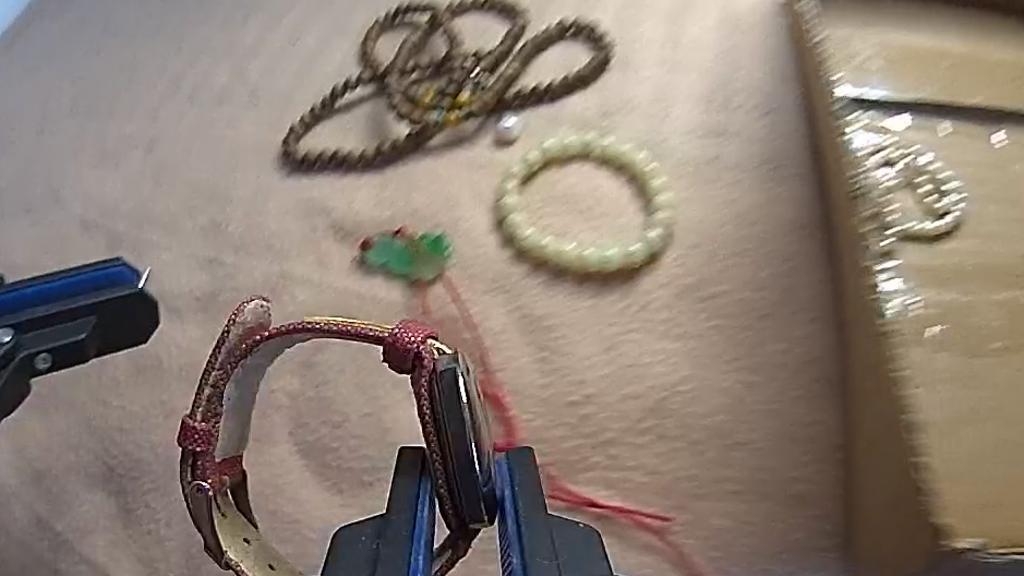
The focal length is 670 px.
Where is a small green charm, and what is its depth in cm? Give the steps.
Location: (409, 255)
Edges: (360, 251), (451, 259)
Size in pixels = √((451 - 360)² + (259 - 251)²) = 91 px
Actual size ≈ 3.3 cm
Distance from the camera = focal length × actual size / size in pixels = 670 × 3.3 / 91 = 24.3 cm
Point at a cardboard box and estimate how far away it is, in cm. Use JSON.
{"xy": [972, 20], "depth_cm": 21.7}
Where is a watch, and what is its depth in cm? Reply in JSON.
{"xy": [445, 388], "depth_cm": 10.9}
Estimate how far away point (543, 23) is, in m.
0.283
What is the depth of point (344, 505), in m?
0.192
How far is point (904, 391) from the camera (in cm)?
10.5
